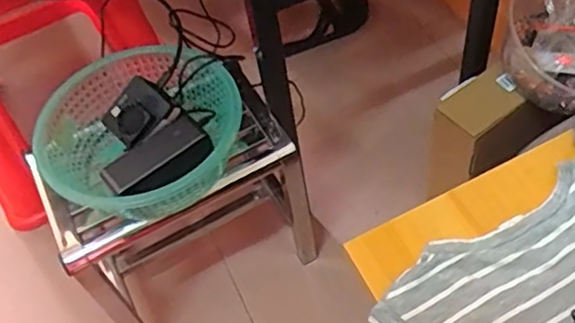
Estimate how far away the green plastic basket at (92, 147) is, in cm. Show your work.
Endpoints: (32, 133), (238, 132)
Actual size ≈ 26.0 cm
Size in the image = √((238 - 32)² + (133 - 132)²) = 206 px
Focal length ≈ 620 px
Distance = focal length · actual size / size in the image = 620 · 26.0 / 206 = 78.3 cm
